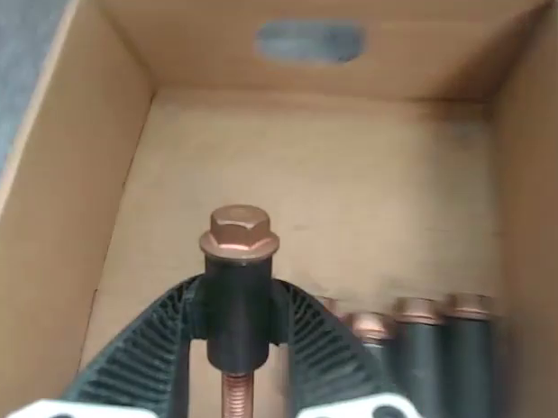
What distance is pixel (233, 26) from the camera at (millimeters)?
~189 millimeters
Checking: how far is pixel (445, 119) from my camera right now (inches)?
~8.0 inches
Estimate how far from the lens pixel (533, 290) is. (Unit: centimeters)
~15.2 centimeters
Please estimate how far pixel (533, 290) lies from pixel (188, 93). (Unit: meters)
~0.196 meters
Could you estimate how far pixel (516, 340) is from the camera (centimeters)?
~15.9 centimeters
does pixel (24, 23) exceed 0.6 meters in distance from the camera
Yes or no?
No
